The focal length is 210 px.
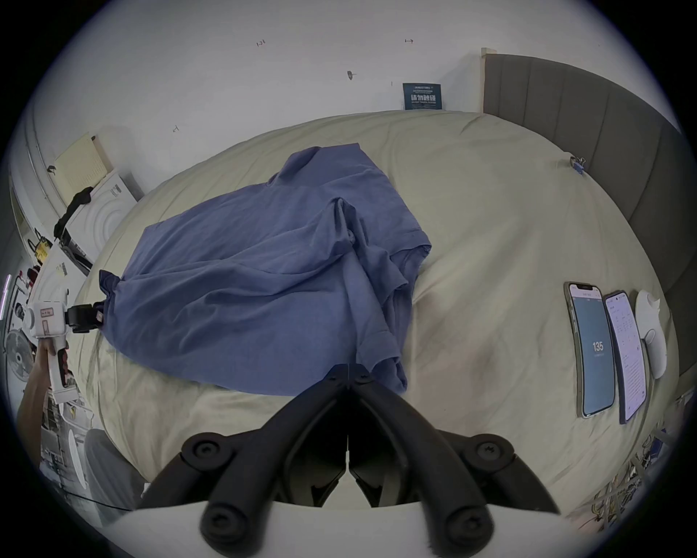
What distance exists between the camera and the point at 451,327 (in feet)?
0.49

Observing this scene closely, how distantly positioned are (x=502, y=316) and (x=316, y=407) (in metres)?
0.17

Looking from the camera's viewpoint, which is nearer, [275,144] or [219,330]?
[219,330]

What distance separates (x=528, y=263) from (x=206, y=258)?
399 millimetres

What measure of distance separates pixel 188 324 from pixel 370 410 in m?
0.21

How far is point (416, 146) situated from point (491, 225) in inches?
9.69

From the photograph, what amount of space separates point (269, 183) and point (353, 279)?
271 mm

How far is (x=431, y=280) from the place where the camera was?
175 millimetres

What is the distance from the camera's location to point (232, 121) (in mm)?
719

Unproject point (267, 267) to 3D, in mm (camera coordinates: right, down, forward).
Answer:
(-78, -11, 188)

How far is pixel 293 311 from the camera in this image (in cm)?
17.2

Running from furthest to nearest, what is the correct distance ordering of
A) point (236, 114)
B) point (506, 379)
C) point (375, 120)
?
1. point (236, 114)
2. point (375, 120)
3. point (506, 379)

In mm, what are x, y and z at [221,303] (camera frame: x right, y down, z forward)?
(-127, 25, 181)

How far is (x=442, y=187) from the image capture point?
248mm

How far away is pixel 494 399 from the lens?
0.11 meters

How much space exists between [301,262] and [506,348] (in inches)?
7.62

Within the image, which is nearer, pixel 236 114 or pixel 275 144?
pixel 275 144

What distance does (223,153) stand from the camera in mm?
682

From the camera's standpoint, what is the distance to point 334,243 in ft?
0.60

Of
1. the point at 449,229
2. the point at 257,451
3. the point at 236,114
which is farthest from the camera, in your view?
the point at 236,114

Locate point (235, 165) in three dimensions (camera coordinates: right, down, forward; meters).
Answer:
(-0.328, -0.330, 0.482)

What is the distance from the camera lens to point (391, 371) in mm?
133
